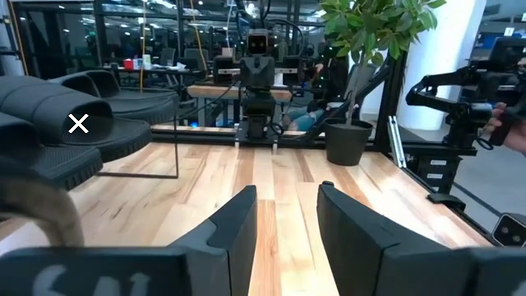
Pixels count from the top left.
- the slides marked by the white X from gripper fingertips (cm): 23.6
